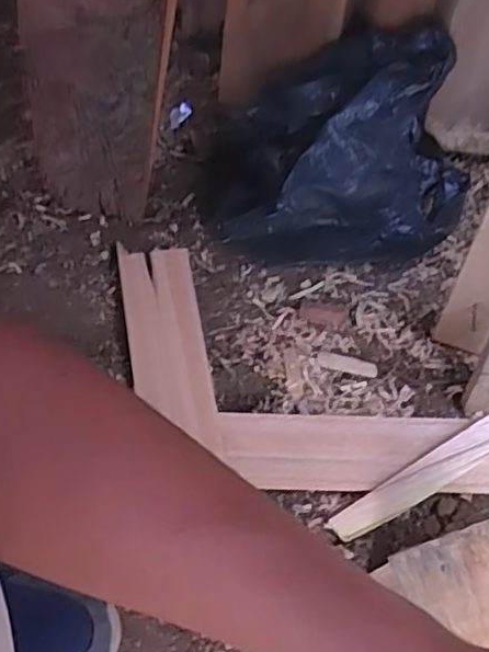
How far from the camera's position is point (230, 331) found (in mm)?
584

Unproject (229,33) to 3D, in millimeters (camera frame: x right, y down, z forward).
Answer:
(-13, -265, 656)

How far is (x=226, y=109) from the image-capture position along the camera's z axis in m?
0.697

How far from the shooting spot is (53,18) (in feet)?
1.807

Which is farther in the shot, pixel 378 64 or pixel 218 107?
pixel 218 107

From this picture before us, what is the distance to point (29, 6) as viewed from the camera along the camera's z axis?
556mm

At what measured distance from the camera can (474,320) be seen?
533mm

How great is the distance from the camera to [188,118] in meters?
0.699

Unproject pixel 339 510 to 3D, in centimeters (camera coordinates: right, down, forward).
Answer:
(7.0, 13.6, 50.9)

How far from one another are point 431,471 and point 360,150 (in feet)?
0.840

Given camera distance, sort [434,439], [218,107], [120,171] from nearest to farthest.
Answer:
[434,439], [120,171], [218,107]

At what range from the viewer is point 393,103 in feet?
1.800

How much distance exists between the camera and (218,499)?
0.271 metres

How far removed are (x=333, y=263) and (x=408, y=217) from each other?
0.236ft

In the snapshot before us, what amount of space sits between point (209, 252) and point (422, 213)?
0.185 metres

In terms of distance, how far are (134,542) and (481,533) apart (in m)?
0.216

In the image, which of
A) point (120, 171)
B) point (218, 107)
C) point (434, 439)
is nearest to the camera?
point (434, 439)

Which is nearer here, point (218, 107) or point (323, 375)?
point (323, 375)

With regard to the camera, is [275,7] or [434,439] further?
[275,7]

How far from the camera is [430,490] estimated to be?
0.503m

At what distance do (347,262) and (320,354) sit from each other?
3.51 inches

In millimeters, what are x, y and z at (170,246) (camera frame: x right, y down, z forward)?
(-66, -71, 633)

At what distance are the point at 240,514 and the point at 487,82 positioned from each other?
1.565 ft
